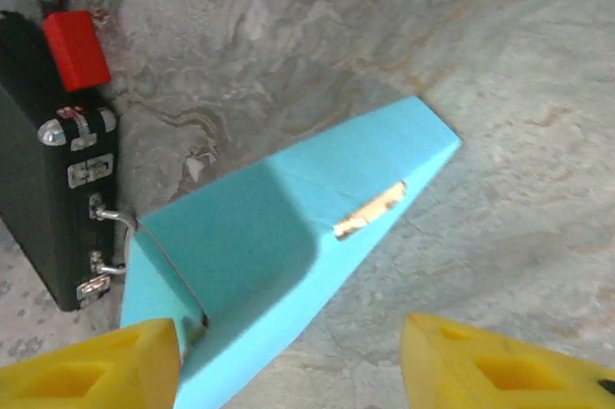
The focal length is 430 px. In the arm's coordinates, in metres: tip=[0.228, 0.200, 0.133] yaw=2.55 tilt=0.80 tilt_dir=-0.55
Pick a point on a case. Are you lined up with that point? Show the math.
Case: pixel (22, 154)
Going straight down, the gripper lands at: (503, 167)
Offset right in the image: about -0.382 m
Offset up in the image: about -0.080 m (measured parallel to the ground, though from here the point appears above the landing spot)
Image right, in the arm's axes = (cos(yaw), sin(yaw)) = (cos(2.55), sin(2.55)) = (-0.830, 0.558)
Image up, in the arm's axes = (-sin(yaw), cos(yaw)) = (-0.558, -0.830)
Move = offset right * image right + offset up * image up = -0.382 * (-0.830, 0.558) + (-0.080) * (-0.558, -0.830) = (0.362, -0.147) m
Target = tip + move = (0.228, 0.200) + (0.362, -0.147) = (0.590, 0.053) m
Length of the move = sqrt(0.362^2 + (-0.147)^2) = 0.391 m
Lined up (within 0.02 m)? 0.391 >= 0.02, so no
